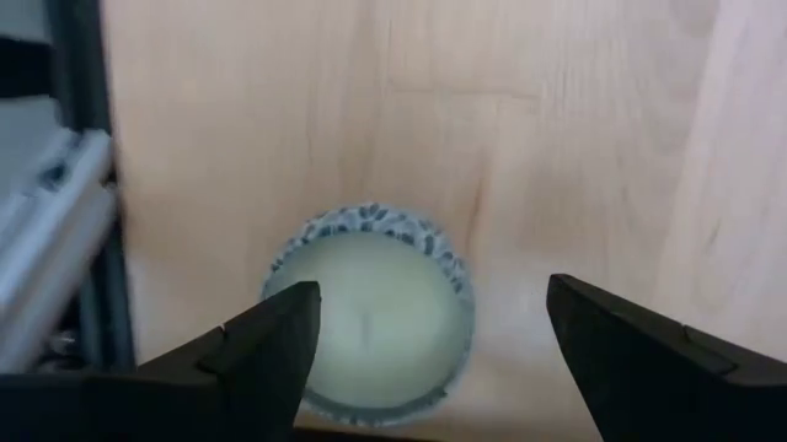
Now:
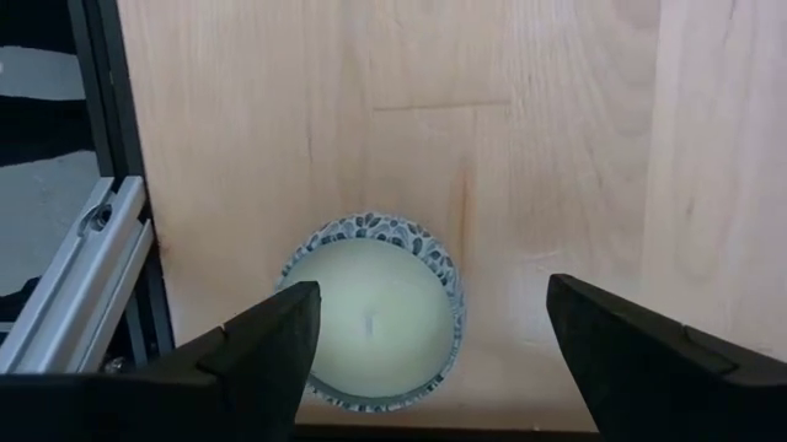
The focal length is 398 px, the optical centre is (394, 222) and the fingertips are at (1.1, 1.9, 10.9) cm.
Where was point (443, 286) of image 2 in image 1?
[456, 293]
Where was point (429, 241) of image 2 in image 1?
[441, 240]
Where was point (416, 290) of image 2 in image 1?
[423, 294]
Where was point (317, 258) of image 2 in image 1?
[314, 252]
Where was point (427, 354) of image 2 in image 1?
[428, 364]
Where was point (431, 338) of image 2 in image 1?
[433, 347]
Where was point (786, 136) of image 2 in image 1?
out of view
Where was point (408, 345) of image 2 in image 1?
[408, 354]
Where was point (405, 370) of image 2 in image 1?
[401, 380]
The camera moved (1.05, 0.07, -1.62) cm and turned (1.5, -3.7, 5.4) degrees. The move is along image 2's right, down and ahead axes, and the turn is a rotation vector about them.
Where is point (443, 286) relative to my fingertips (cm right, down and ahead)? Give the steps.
Match in image 1: (456, 293)
Lens distortion: small
Without the rotation = (456, 293) rotated by (-1.5, 3.7, -5.4) degrees = (490, 297)
Disparity in x = 490 - 443 = 47 px
Pixels from centre = 490 - 394 = 96 px
Depth = (focal length * move right - pixels from centre * move ahead) / disparity = (398 * 1.05 - 96 * (-1.62)) / 47 = (417.9 - (-155.52)) / 47 = 573.42 / 47 = 12.2 cm
Right of the camera = (x - centre x) * depth / focal length = (443 - 394) * 12.2 / 398 = 1.5 cm
Down from the camera = (y - centre y) * depth / focal length = (286 - 222) * 12.2 / 398 = 2.0 cm
From the fingertips = (right, down, depth) - fingertips = (1.5, 2.0, 12.2) - (1.1, 1.9, 10.9) = (0.4, 0.1, 1.3) cm
Between the fingers? maybe
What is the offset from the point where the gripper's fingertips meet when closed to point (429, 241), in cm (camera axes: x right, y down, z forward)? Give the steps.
Match in image 1: (441, 240)
Lens distortion: small
Without the rotation = (441, 240) rotated by (-1.5, 3.7, -5.4) degrees = (469, 245)
Disparity in x = 469 - 429 = 40 px
Pixels from centre = 469 - 394 = 75 px
Depth = (focal length * move right - pixels from centre * move ahead) / disparity = (398 * 1.05 - 75 * (-1.62)) / 40 = (417.9 - (-121.5)) / 40 = 539.4 / 40 = 13.5 cm
Right of the camera = (x - centre x) * depth / focal length = (429 - 394) * 13.5 / 398 = 1.2 cm
Down from the camera = (y - centre y) * depth / focal length = (241 - 222) * 13.5 / 398 = 0.6 cm
From the fingertips = (right, down, depth) - fingertips = (1.2, 0.6, 13.5) - (1.1, 1.9, 10.9) = (0.1, -1.3, 2.6) cm
Between the fingers? no
